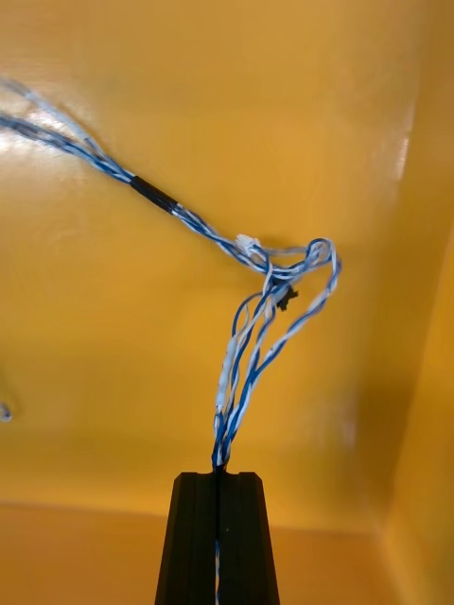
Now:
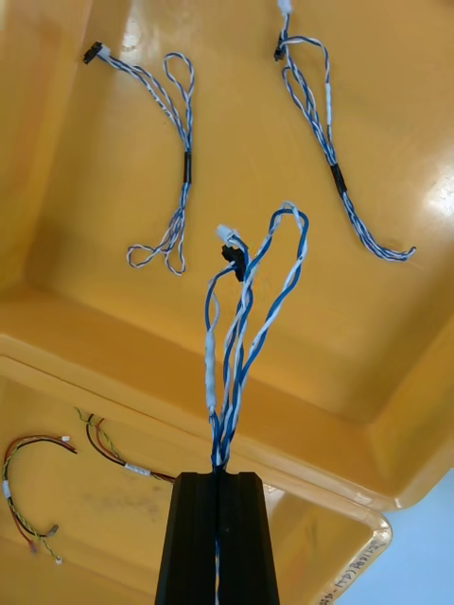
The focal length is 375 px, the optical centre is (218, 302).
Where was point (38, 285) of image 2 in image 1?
out of view
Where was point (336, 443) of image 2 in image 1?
[329, 602]
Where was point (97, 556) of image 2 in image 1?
out of view
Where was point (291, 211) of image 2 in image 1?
moved
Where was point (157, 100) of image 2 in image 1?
out of view
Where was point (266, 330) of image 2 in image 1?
moved
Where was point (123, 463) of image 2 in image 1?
out of view
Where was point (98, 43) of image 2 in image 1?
out of view
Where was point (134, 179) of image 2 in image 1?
out of view
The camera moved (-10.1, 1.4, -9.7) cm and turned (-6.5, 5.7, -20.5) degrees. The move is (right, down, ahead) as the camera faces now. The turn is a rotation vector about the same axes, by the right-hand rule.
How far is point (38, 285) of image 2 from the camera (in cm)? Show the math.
Same point in image 1: out of view, so can't triangulate
Depth ≈ 28.5 cm
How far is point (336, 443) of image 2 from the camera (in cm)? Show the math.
Same point in image 1: (329, 602)
Lens distortion: too large to triangulate
Depth ≈ 27.7 cm
